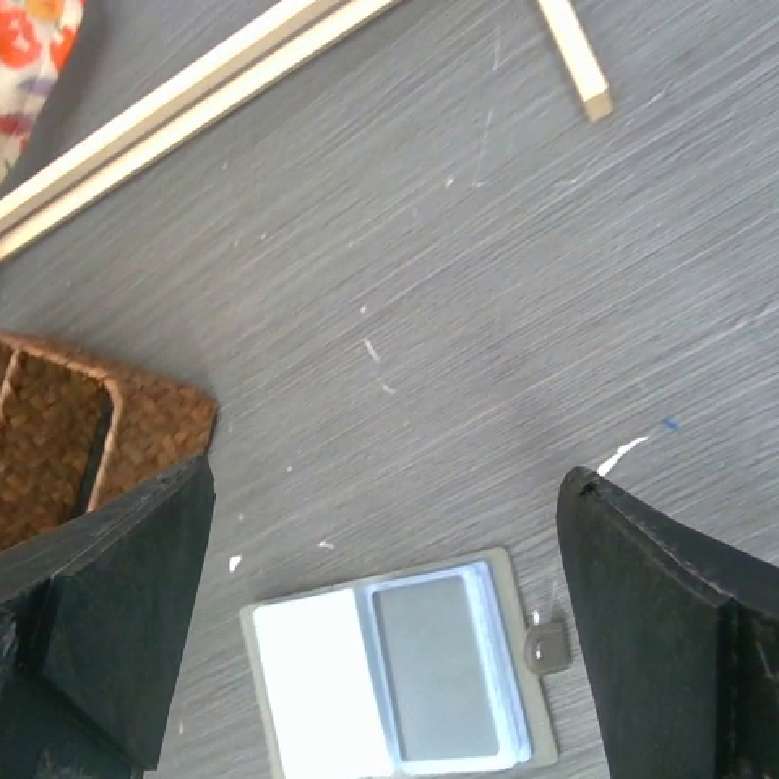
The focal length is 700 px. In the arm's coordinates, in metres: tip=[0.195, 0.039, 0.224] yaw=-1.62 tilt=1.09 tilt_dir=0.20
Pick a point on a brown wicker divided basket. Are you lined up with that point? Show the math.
Brown wicker divided basket: at (38, 429)
Spot straight below the gripper: (578, 499)
Error right in the picture ≈ -0.320 m
Error up in the picture ≈ 0.045 m
Picture right, in the arm's axes = (cos(yaw), sin(yaw)) = (cos(-1.62), sin(-1.62)) = (-0.049, -0.999)
Picture up, in the arm's axes = (-sin(yaw), cos(yaw)) = (0.999, -0.049)
Move = error right × picture right + error up × picture up = -0.320 × (-0.049, -0.999) + 0.045 × (0.999, -0.049) = (0.061, 0.317) m
Goal = tip + move = (0.195, 0.039) + (0.061, 0.317) = (0.256, 0.356) m
Length of the move = √(0.061² + 0.317²) = 0.323 m
Lined up (within 0.02 m)? 0.323 ≥ 0.02, so no
